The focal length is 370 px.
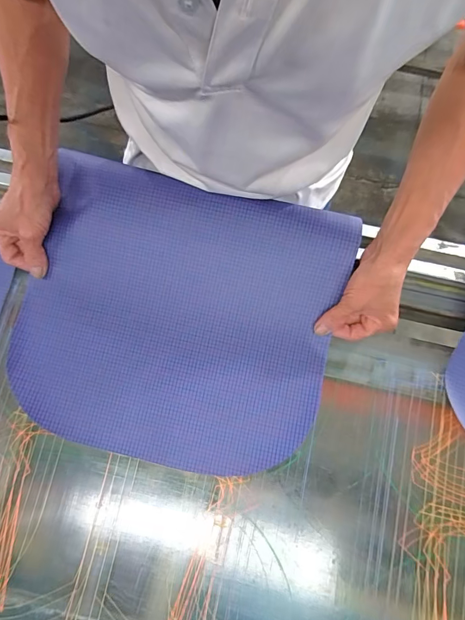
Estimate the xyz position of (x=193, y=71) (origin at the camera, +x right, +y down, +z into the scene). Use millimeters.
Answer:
(-28, -163, 263)

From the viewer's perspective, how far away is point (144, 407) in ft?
1.407

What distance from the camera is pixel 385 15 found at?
0.221 metres

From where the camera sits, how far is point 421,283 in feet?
1.639

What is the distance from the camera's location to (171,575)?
37.9 centimetres

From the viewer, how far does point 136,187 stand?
0.447 meters

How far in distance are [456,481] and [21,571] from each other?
0.498 metres

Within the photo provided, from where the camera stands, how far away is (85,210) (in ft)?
1.450

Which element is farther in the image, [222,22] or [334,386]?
[334,386]

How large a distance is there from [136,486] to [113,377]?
5.10 inches

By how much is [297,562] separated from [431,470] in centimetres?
18.6

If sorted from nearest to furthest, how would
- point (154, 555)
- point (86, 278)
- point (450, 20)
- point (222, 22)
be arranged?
point (222, 22), point (450, 20), point (154, 555), point (86, 278)

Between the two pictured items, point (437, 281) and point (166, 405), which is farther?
point (437, 281)

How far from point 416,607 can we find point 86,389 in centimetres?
43.6

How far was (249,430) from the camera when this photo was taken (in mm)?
431

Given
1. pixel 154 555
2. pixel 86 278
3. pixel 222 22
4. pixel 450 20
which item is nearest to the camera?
pixel 222 22

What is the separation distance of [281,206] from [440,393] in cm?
29.5

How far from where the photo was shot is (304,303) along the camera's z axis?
0.459 meters

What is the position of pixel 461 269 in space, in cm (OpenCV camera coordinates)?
(27.8, -4.8, 48.3)

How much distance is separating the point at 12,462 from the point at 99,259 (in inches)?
10.28

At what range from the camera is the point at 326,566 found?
15.57 inches

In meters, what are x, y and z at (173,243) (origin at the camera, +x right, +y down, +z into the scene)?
(-0.075, -0.081, 0.455)
